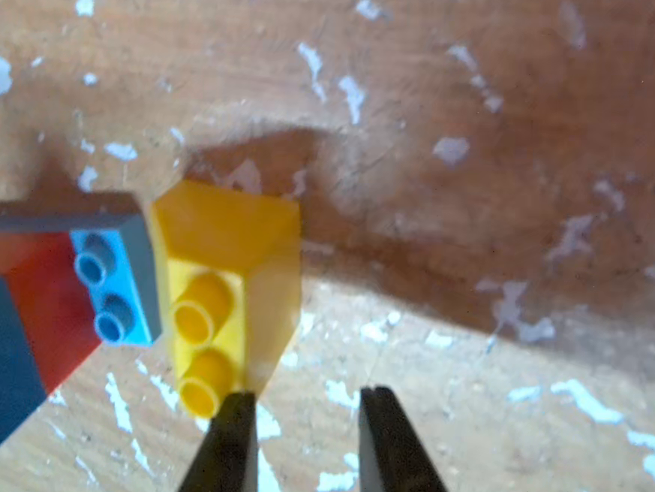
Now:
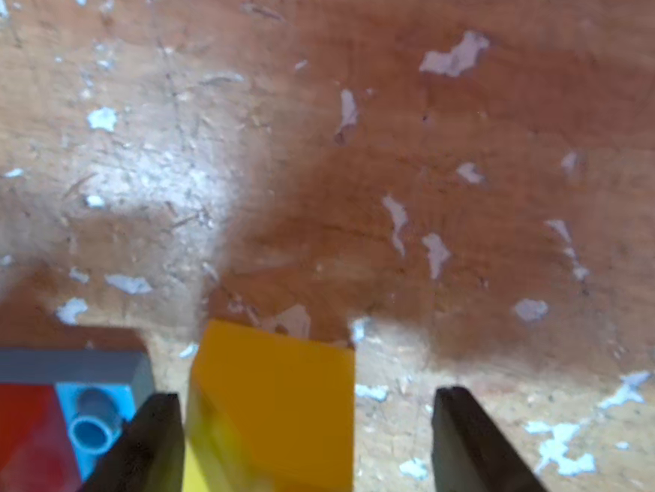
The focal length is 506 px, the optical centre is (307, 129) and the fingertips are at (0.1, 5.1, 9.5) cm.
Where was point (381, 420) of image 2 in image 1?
[334, 278]
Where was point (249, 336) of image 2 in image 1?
[206, 191]
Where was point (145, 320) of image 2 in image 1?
[137, 184]
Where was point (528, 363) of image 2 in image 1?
[462, 210]
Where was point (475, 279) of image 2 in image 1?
[391, 120]
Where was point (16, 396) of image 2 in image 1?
[40, 240]
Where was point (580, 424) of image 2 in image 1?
[529, 280]
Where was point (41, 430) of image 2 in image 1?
[57, 267]
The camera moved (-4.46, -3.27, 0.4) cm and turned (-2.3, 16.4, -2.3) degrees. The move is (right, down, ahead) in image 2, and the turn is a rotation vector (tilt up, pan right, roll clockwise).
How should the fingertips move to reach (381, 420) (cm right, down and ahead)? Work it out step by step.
Same point in image 1: (334, 278)
Lens distortion: small
Corrected for the turn = (334, 278) rotated by (2.3, -16.4, 2.3) degrees = (182, 258)
Shift in x = 182 − 381 = -199 px
Pixels from centre = 182 − 307 = -125 px
Depth = (focal length × move right − pixels from centre × move ahead) ÷ shift = (506 × (-4.46) − (-125) × 0.4) ÷ (-199) = (-2256.76 − (-50)) ÷ (-199) = -2206.76 ÷ (-199) = 11.1 cm
Right of the camera ≈ 1.6 cm
Down from the camera ≈ 6.0 cm
Offset = (right, down, depth) − fingertips = (1.6, 6.0, 11.1) − (0.1, 5.1, 9.5) = (1.5, 0.9, 1.6) cm
Between the fingers? maybe
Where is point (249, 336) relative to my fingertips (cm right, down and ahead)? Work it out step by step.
Same point in image 1: (206, 191)
Lens distortion: small
Corrected for the turn = (206, 191) rotated by (2.3, -16.4, 2.3) degrees = (40, 168)
Shift in x = 40 − 249 = -209 px
Pixels from centre = 40 − 307 = -267 px
Depth = (focal length × move right − pixels from centre × move ahead) ÷ shift = (506 × (-4.46) − (-267) × 0.4) ÷ (-209) = (-2256.76 − (-106.8)) ÷ (-209) = -2149.96 ÷ (-209) = 10.3 cm
Right of the camera ≈ -1.2 cm
Down from the camera ≈ 3.9 cm
Offset = (right, down, depth) − fingertips = (-1.2, 3.9, 10.3) − (0.1, 5.1, 9.5) = (-1.3, -1.2, 0.8) cm
Between the fingers? maybe
